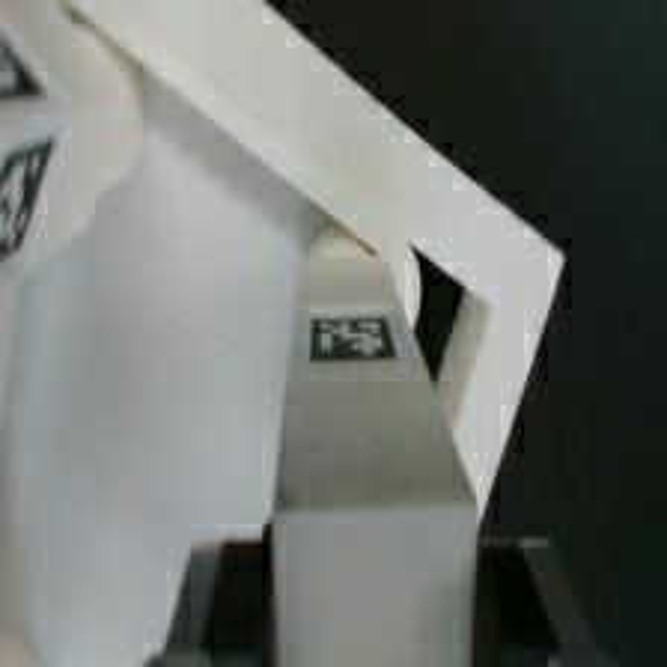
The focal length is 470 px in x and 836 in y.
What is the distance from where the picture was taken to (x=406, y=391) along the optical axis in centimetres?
9.4

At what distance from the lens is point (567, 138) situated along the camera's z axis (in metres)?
0.193

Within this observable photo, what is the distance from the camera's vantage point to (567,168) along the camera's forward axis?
0.195 m

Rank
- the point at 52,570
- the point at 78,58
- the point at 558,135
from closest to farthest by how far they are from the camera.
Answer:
the point at 78,58 < the point at 558,135 < the point at 52,570

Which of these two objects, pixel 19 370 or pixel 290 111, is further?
pixel 19 370

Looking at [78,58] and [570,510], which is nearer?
[78,58]

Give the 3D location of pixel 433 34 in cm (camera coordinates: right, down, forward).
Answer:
(3.7, -6.5, 18.4)

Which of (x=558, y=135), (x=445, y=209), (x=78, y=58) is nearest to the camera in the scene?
(x=78, y=58)

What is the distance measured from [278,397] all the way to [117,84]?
0.304ft

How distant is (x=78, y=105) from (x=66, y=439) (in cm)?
11.2

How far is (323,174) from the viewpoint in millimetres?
165

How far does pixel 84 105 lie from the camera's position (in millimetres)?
132

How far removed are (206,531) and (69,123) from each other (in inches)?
4.87

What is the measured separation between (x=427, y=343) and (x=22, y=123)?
0.151 meters

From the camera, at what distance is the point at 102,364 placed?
20.3cm

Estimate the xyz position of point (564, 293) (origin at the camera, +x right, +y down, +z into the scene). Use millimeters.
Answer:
(97, -8, 203)

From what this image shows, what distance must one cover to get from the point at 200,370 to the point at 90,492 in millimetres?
61

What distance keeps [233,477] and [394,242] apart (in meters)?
0.097

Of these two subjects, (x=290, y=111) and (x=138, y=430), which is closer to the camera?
(x=290, y=111)

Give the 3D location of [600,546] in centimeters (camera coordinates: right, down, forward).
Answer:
(12.5, 5.8, 22.5)

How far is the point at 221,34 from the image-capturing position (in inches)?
6.14

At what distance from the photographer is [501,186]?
195 millimetres

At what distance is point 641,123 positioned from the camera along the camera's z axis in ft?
0.631
